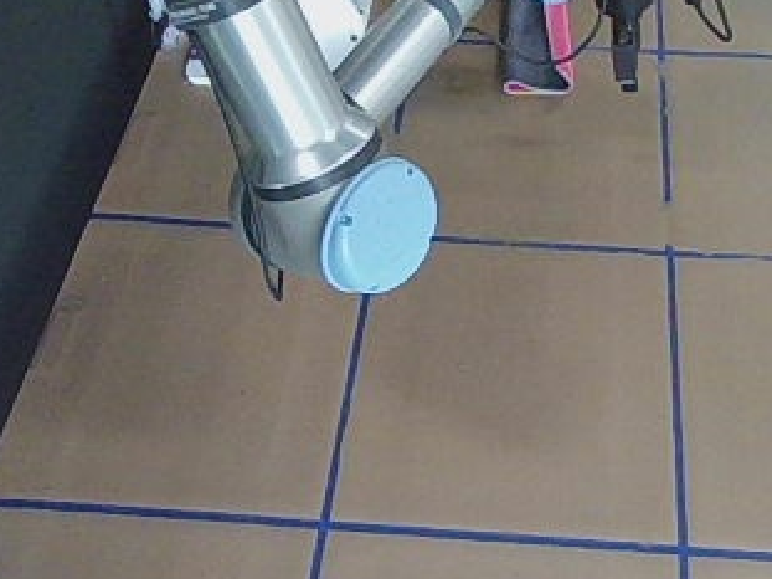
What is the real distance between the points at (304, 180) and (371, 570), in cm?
48.1
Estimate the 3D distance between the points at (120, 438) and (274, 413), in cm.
18.1
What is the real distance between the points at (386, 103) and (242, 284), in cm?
39.8
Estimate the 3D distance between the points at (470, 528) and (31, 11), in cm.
89.4
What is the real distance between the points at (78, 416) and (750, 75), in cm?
107.9
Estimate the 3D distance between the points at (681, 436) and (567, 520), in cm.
17.4
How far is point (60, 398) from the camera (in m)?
1.114
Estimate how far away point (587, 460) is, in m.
1.067
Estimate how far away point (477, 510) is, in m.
1.032
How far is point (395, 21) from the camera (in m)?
0.961
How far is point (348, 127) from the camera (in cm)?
74.5
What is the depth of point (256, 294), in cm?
119.8
